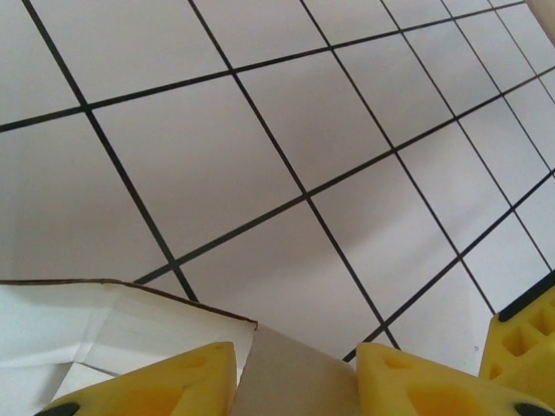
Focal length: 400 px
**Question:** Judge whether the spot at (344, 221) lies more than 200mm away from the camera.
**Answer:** Yes

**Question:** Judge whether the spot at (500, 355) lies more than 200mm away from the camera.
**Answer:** No

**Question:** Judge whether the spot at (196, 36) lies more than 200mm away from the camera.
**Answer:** Yes

